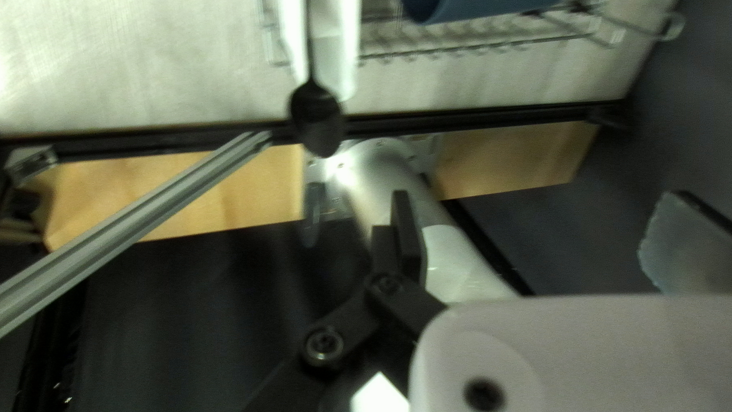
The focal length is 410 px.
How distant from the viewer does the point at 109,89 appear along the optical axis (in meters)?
0.38

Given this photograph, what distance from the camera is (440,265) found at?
386mm

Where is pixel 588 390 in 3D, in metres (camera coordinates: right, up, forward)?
(0.037, -0.030, 0.067)

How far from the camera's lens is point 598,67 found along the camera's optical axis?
558mm

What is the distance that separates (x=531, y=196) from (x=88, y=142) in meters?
0.74

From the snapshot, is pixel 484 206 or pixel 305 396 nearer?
pixel 305 396

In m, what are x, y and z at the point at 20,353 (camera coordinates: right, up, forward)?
(-0.549, -0.239, 0.663)

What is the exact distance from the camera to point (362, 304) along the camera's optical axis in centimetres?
10.9

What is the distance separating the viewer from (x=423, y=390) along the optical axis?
0.236ft

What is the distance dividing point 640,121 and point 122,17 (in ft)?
2.23

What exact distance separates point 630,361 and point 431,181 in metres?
0.53

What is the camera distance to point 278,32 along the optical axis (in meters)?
0.39

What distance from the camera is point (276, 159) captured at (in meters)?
0.48

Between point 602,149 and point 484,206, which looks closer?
point 602,149

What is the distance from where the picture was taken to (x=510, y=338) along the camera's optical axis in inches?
3.00

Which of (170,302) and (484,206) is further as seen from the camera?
(484,206)

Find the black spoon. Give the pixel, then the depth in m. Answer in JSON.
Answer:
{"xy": [315, 123], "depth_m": 0.279}

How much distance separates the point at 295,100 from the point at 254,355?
1.769 ft
